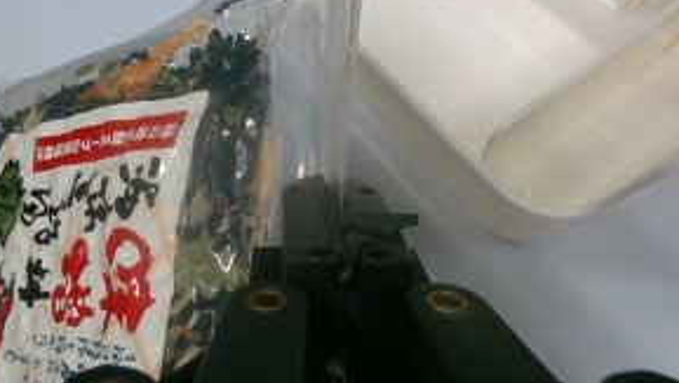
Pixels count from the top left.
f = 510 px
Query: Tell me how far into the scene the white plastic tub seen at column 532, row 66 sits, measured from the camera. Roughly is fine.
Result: 0.25 metres
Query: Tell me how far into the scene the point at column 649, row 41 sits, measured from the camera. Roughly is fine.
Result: 0.23 metres
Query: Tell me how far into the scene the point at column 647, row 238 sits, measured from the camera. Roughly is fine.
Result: 0.22 metres
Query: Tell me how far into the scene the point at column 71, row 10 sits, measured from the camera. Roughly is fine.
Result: 0.28 metres
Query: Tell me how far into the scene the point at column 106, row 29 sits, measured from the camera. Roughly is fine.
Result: 0.28 metres
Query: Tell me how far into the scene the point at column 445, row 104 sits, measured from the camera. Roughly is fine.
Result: 0.25 metres
